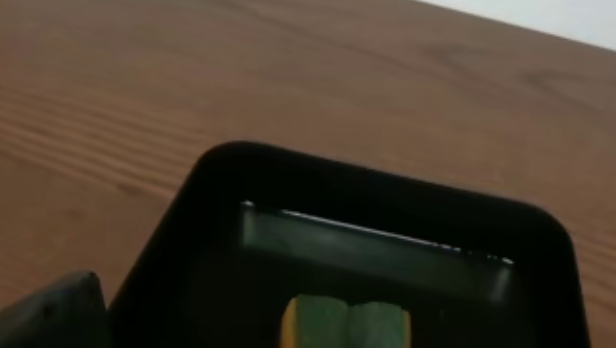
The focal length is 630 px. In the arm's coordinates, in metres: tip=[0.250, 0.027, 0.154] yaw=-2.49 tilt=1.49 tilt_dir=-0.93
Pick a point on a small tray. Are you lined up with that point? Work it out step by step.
Small tray: at (286, 223)
Where the gripper would land, going straight down: below the image
Error right in the image ≈ -0.022 m
Error up in the image ≈ 0.181 m
Image right, in the arm's axes = (cos(yaw), sin(yaw)) = (cos(-2.49), sin(-2.49)) = (-0.795, -0.606)
Image up, in the arm's axes = (-sin(yaw), cos(yaw)) = (0.606, -0.795)
Move = error right × image right + error up × image up = -0.022 × (-0.795, -0.606) + 0.181 × (0.606, -0.795) = (0.127, -0.131) m
Goal = tip + move = (0.250, 0.027) + (0.127, -0.131) = (0.377, -0.104) m
Distance to move = √(0.127² + (-0.131)²) = 0.182 m
Lined up (within 0.02 m)? 0.182 ≥ 0.02, so no
